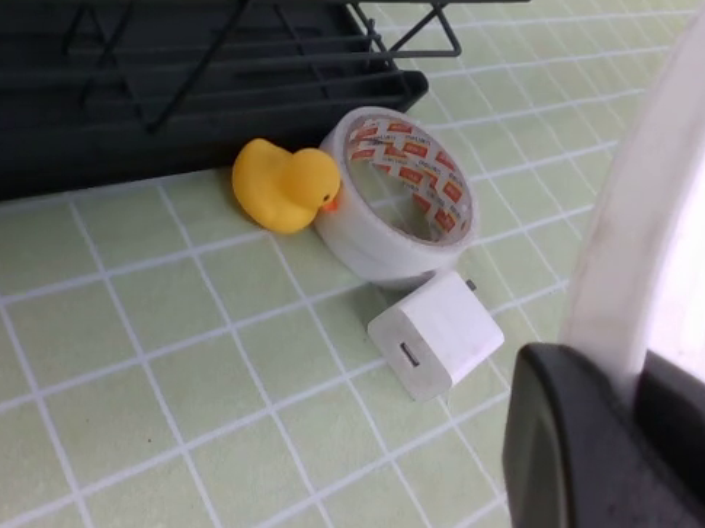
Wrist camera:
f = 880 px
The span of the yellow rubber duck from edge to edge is 2.0 in.
